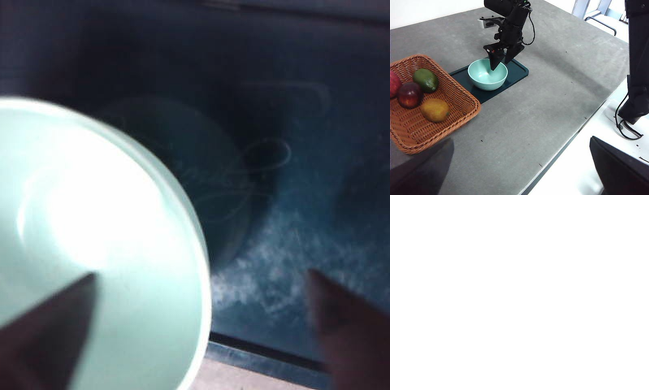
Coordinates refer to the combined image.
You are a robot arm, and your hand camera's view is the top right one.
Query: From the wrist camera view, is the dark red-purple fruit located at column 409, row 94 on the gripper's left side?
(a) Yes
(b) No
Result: a
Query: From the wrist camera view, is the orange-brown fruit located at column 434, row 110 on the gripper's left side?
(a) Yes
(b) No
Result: a
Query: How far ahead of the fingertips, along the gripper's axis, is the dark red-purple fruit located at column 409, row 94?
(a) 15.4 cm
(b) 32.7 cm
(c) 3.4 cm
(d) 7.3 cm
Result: b
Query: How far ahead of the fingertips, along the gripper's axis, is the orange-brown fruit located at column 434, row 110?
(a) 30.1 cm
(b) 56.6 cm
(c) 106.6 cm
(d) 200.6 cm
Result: a
